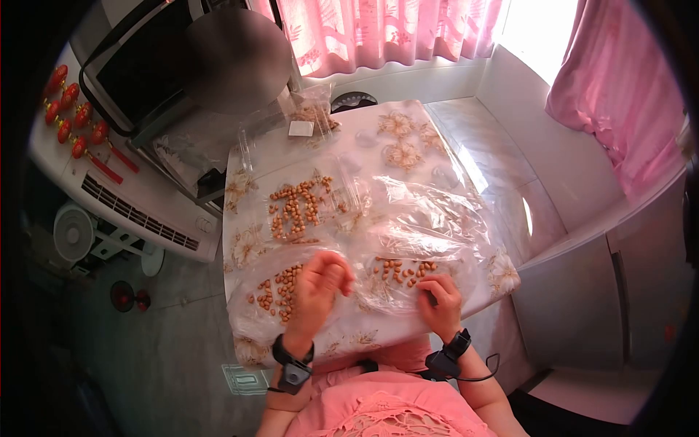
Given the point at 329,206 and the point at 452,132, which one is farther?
the point at 452,132

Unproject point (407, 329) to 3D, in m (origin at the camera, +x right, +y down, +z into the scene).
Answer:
(0.092, 0.232, 0.398)

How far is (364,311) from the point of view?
40.6cm

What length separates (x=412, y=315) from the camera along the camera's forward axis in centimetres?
39.7

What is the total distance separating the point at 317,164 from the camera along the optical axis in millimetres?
541

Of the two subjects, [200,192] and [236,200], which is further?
[200,192]

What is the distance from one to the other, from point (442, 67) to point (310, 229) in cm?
120.3

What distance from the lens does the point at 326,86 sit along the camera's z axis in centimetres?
52.7

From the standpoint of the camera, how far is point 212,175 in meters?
0.692

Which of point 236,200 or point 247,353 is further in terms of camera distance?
point 236,200

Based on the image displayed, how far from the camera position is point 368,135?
0.571 metres

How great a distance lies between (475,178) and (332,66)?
160.4 centimetres

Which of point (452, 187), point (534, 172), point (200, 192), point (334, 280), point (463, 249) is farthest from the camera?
point (534, 172)

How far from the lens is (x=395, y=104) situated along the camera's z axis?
2.016ft

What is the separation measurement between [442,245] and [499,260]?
18.1 centimetres

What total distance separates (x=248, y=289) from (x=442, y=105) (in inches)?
60.94

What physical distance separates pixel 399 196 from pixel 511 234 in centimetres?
90.1

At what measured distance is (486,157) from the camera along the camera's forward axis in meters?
1.173

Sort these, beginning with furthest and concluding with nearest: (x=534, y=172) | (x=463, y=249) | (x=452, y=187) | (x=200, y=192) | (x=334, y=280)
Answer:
(x=534, y=172) → (x=200, y=192) → (x=452, y=187) → (x=463, y=249) → (x=334, y=280)

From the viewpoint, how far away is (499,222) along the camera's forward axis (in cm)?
100.5

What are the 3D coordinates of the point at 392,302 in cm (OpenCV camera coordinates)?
(5.9, 17.0, 40.0)

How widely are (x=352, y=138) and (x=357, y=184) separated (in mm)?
171

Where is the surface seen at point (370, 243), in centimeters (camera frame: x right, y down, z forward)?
(1.5, 5.0, 37.9)
